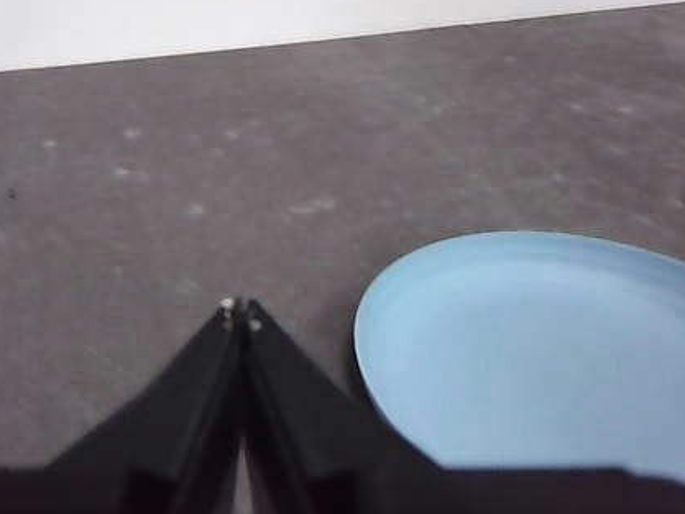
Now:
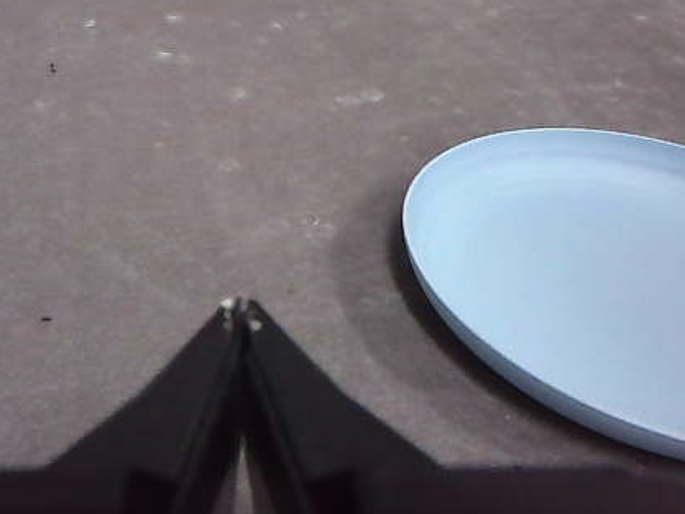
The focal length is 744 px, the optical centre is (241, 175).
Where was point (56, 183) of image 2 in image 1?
[16, 318]
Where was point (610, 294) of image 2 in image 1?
[559, 402]
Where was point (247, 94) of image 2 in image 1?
[204, 209]
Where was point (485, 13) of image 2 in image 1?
[430, 111]
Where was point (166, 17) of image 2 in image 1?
[125, 133]
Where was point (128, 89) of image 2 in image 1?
[88, 212]
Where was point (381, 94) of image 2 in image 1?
[334, 201]
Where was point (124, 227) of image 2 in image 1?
[83, 362]
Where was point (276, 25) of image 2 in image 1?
[231, 135]
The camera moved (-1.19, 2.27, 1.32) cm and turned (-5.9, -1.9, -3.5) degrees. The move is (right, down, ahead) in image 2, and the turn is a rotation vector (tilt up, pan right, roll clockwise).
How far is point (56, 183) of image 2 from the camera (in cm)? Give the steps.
Match in image 1: (16, 318)
Lens distortion: small
With the camera's turn undone = (16, 318) rotated by (5.9, 1.9, 3.5) degrees = (40, 226)
Shift in y = 226 − 183 = 43 px
Pixels from centre = 226 − 175 = 51 px
Depth = (focal length × move down − pixels from centre × move ahead) / shift = (744 × 2.27 − 51 × 1.32) / 43 = (1688.88 − 67.32) / 43 = 1621.56 / 43 = 37.7 cm
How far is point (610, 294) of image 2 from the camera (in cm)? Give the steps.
Match in image 1: (559, 402)
Lens distortion: small
With the camera's turn undone = (559, 402) rotated by (5.9, 1.9, 3.5) degrees = (567, 342)
Shift in y = 342 − 294 = 48 px
Pixels from centre = 342 − 175 = 167 px
Depth = (focal length × move down − pixels from centre × move ahead) / shift = (744 × 2.27 − 167 × 1.32) / 48 = (1688.88 − 220.44) / 48 = 1468.44 / 48 = 30.6 cm
